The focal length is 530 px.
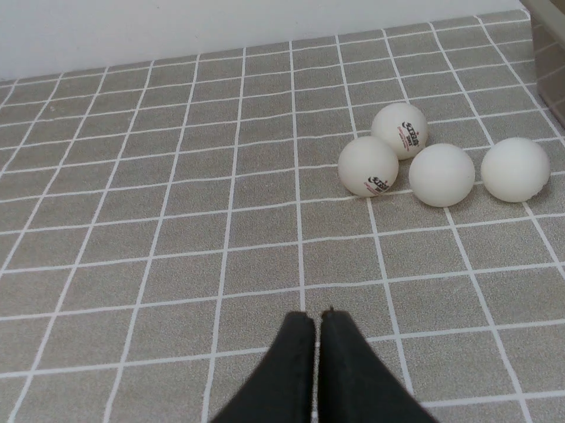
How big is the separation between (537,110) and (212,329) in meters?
0.29

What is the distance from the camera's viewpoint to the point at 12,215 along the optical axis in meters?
0.39

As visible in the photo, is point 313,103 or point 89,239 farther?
point 313,103

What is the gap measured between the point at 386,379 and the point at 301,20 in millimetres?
505

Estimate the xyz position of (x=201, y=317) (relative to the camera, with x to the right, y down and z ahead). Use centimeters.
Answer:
(-4.4, 5.8, 29.4)

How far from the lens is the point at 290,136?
41.9cm

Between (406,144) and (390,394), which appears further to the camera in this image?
(406,144)

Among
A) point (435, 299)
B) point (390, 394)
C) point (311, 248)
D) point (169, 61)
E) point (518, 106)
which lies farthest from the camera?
point (169, 61)

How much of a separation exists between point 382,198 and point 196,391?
6.69 inches

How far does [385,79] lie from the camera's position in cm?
46.8

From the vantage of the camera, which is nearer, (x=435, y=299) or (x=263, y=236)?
(x=435, y=299)

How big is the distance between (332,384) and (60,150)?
0.41m

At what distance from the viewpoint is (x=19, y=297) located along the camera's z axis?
32.5cm

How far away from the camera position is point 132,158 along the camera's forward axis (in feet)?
1.40

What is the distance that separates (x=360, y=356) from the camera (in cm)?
9.2

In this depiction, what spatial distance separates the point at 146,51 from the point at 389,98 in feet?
0.87

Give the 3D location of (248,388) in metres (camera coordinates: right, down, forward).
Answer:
(-0.005, 0.028, 0.083)

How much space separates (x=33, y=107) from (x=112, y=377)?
0.34 meters

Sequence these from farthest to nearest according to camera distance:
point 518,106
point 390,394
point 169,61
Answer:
point 169,61 → point 518,106 → point 390,394

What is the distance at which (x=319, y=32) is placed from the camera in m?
0.55

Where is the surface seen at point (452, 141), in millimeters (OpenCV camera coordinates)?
(125, -52, 386)

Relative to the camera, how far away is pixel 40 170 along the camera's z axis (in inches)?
16.90

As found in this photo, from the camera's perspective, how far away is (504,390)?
23.7cm
